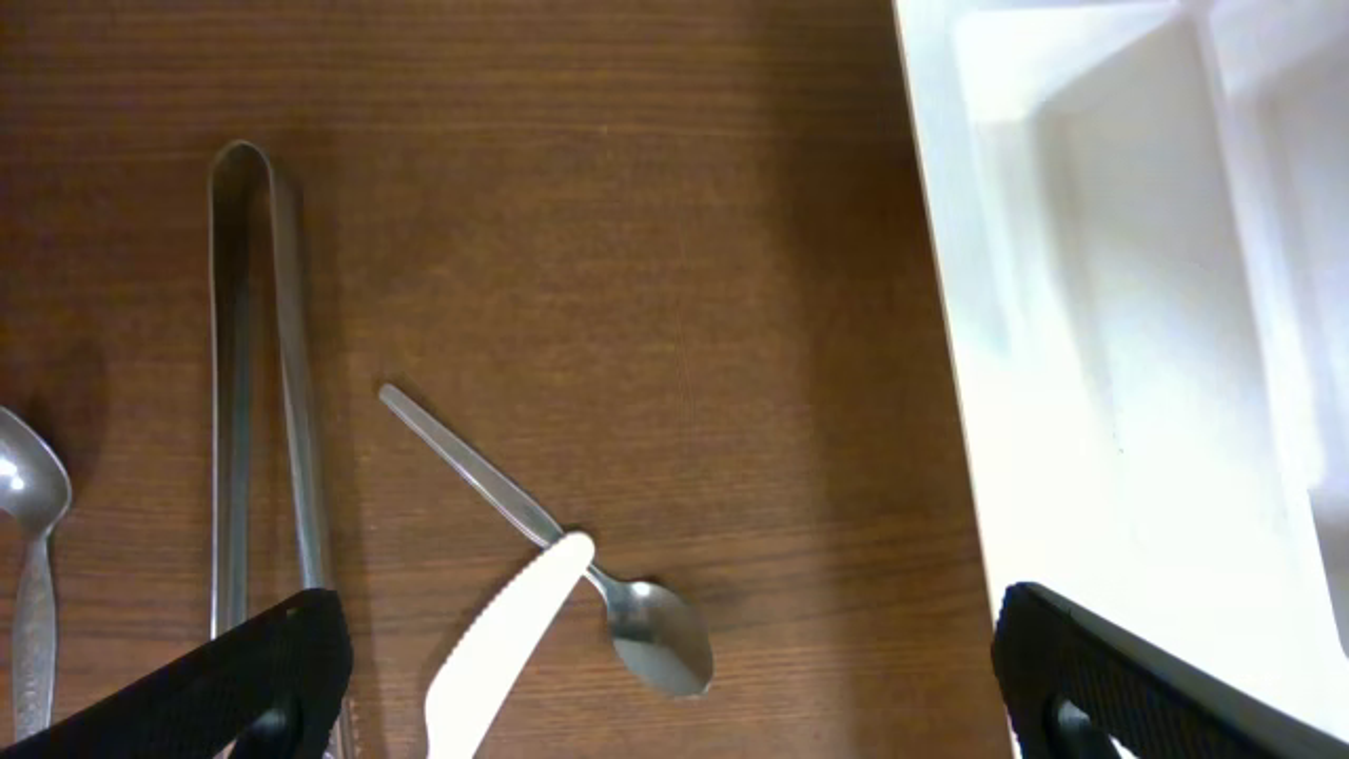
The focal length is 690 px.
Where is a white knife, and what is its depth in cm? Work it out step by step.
Location: (479, 671)
Endpoints: (472, 624), (527, 658)
Size in pixels = √((527 − 472)² + (658 − 624)²) = 65 px
True size ≈ 2.1 cm
Distance = focal length × true size ÷ size in pixels = 690 × 2.1 ÷ 65 = 22.3 cm
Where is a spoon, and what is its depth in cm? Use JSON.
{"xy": [658, 631], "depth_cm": 21.4}
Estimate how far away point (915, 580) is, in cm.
23.1
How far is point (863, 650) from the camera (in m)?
0.228
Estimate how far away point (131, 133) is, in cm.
23.0
